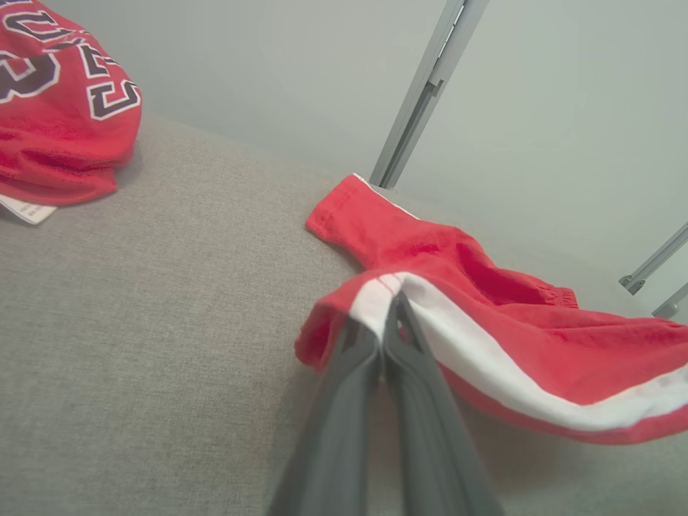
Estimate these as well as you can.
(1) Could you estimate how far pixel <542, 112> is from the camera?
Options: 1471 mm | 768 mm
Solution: 768 mm
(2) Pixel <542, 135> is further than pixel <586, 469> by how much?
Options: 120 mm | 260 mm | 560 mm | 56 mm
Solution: 560 mm
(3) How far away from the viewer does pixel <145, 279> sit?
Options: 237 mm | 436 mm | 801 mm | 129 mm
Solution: 237 mm
